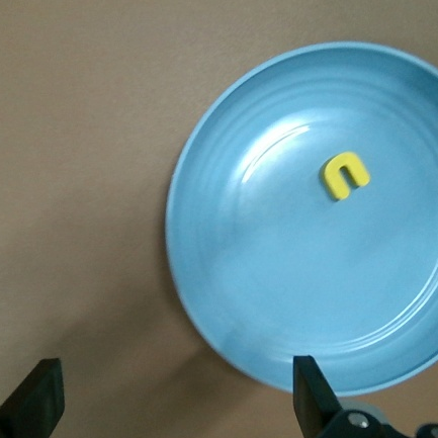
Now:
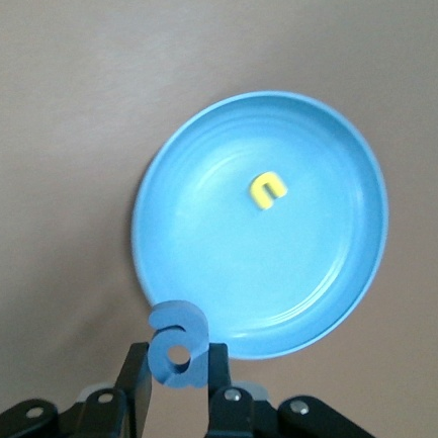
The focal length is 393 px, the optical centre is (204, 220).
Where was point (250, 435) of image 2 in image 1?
on the gripper
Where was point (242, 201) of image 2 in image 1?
[313, 191]
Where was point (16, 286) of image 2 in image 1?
[23, 255]
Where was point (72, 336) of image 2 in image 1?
[80, 327]
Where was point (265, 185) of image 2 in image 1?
[343, 168]
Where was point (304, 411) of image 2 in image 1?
on the gripper
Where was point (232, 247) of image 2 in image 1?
[291, 244]
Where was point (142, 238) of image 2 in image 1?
[177, 213]
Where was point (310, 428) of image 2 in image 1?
on the gripper
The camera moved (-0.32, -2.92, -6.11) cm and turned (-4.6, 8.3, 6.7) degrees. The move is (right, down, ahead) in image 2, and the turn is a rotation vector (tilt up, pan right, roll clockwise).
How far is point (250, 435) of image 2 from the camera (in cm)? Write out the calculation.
Same point in image 1: it moves with the camera, so can't triangulate
Estimated depth ≈ 9.3 cm
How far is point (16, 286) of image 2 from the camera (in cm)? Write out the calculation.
Same point in image 1: (23, 255)
Lens distortion: small
With the camera's turn undone = (23, 255) rotated by (4.6, -8.3, -6.7) degrees = (-46, 251)
Disparity in x = -46 − 16 = -62 px
Pixels from centre = -46 − 204 = -250 px
Depth = (focal length × move right − pixels from centre × move ahead) ÷ disparity = (393 × (-0.32) − (-250) × (-6.11)) ÷ (-62) = (-125.76 − 1527.5) ÷ (-62) = -1653.26 ÷ (-62) = 26.7 cm
